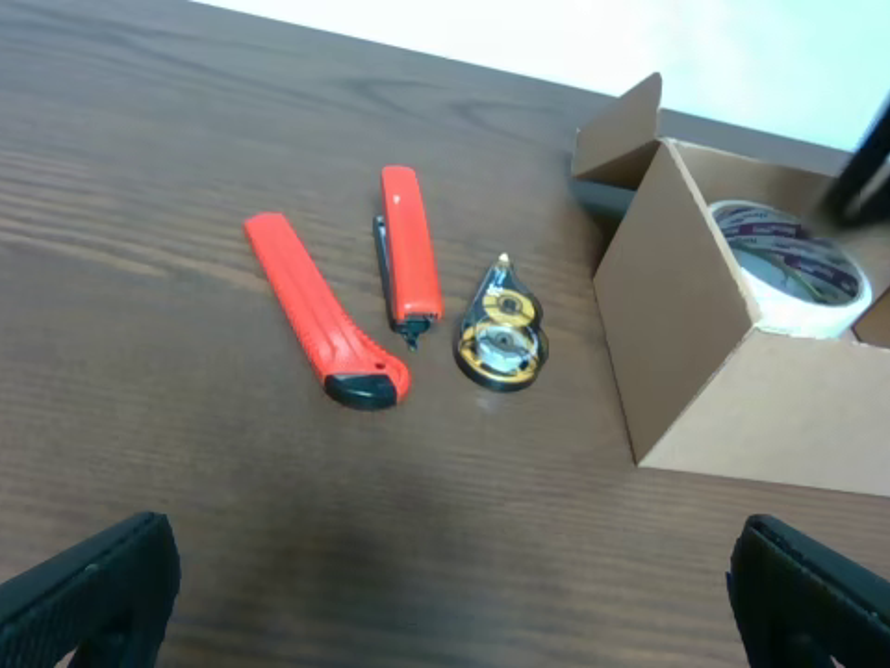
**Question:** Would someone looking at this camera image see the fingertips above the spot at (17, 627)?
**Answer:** yes

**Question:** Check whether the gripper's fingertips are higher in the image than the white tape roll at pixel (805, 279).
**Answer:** no

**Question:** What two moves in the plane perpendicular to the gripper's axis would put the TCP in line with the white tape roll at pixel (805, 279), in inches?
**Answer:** right by 7.0 inches / down by 1.4 inches

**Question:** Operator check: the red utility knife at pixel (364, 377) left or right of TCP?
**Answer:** left

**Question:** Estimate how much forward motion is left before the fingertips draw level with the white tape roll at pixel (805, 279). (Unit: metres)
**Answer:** 0.211 metres

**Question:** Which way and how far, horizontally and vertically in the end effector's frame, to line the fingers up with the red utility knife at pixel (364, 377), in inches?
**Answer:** left by 1.5 inches / down by 2.4 inches

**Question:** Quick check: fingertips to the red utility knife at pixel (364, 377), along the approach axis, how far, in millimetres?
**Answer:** 159 millimetres

